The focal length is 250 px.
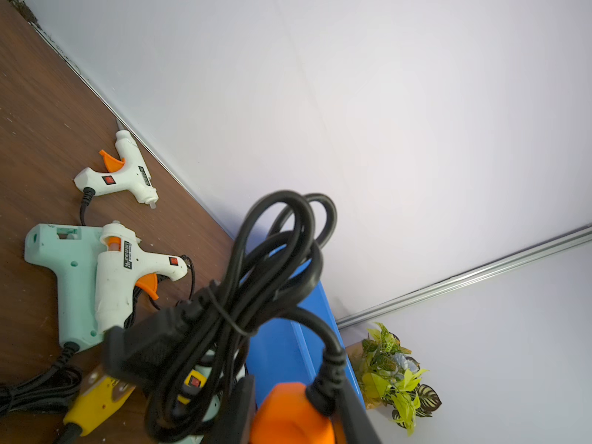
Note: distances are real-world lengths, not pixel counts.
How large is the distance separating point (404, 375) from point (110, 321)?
0.609m

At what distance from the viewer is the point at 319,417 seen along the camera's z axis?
0.073 metres

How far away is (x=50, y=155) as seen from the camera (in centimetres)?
27.3

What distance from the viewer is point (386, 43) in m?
0.421

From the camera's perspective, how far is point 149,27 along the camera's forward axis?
0.373 meters

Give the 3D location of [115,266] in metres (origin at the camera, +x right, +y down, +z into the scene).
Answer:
(-0.175, 0.040, 0.229)

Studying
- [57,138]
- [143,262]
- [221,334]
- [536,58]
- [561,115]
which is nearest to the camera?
[221,334]

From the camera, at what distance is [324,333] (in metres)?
0.080

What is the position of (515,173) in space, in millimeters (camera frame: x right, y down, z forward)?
(505, -103, 609)

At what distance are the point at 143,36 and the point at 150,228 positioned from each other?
0.268 metres

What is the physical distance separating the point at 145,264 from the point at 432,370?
805 millimetres

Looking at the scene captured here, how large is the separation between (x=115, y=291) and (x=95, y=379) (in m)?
0.069

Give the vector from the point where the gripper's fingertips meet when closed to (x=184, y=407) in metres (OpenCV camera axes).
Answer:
(-0.040, 0.011, 0.000)

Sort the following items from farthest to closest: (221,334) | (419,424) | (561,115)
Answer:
(419,424) > (561,115) > (221,334)

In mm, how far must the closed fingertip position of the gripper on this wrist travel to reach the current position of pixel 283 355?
330

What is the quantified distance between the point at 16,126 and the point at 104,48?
0.644ft

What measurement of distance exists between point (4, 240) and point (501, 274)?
1.056 meters

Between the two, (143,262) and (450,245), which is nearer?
(143,262)

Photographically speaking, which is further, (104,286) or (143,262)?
(143,262)

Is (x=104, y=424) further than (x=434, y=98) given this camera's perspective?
No

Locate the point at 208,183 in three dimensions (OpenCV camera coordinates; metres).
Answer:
(-0.187, -0.074, 0.524)

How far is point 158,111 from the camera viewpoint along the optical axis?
43.6cm

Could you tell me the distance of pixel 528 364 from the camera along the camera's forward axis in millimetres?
637

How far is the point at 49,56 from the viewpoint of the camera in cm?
33.6

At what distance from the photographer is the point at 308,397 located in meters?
0.077

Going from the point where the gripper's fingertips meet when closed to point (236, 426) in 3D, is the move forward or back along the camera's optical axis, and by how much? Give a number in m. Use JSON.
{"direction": "back", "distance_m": 0.028}

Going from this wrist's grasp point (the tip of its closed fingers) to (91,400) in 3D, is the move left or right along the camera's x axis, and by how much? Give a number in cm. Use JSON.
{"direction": "left", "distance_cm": 16.0}
